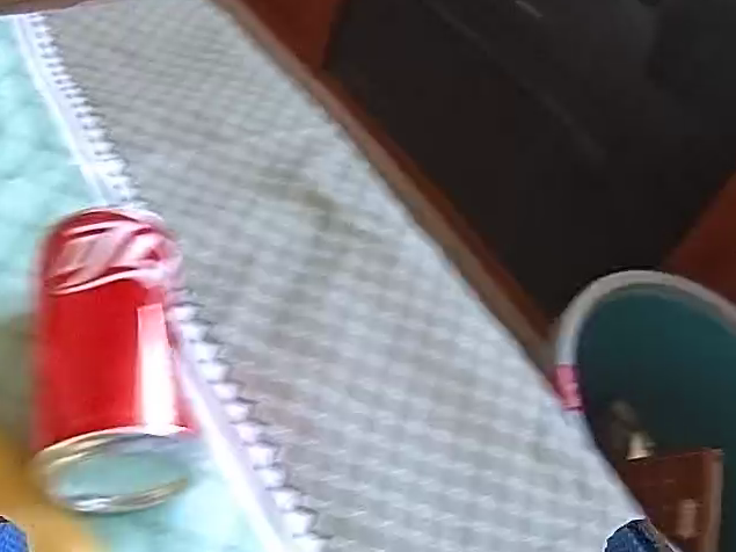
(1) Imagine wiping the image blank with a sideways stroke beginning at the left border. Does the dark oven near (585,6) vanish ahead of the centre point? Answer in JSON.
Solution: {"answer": "no"}
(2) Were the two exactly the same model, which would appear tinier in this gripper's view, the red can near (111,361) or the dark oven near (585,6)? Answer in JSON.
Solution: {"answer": "the dark oven"}
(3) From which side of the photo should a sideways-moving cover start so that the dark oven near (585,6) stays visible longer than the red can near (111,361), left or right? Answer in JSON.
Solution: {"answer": "left"}
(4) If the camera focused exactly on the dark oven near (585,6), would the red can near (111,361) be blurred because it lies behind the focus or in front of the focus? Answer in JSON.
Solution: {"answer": "in front of the focus"}
